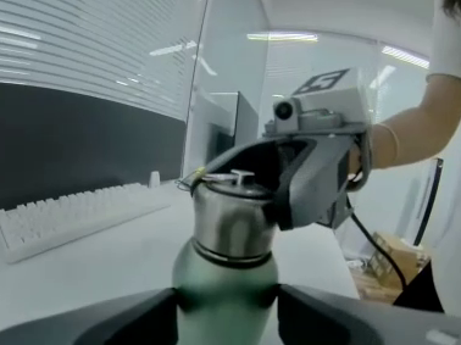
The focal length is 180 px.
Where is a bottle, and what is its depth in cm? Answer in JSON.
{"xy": [226, 279], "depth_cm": 7.9}
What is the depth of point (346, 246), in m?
1.776
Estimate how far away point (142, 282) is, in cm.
19.7
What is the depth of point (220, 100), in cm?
102.1
